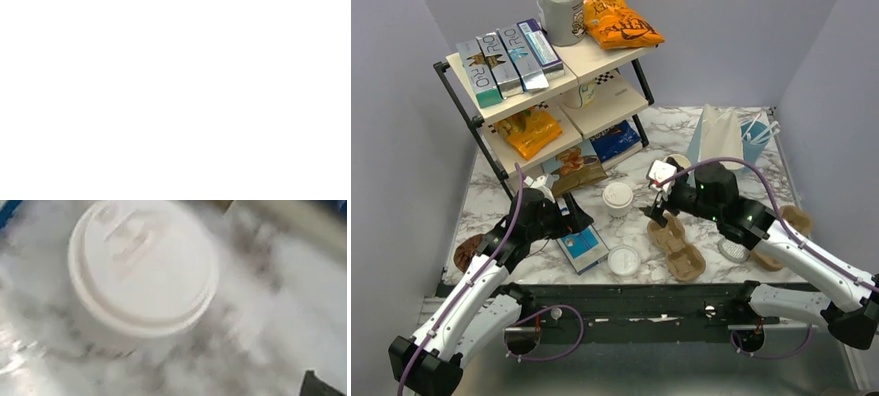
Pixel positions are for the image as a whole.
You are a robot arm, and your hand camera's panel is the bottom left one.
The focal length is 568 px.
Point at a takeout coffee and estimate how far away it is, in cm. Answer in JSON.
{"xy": [143, 267], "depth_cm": 31.2}
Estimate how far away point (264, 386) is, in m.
0.44
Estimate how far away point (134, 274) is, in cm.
30.9
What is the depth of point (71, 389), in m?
0.40
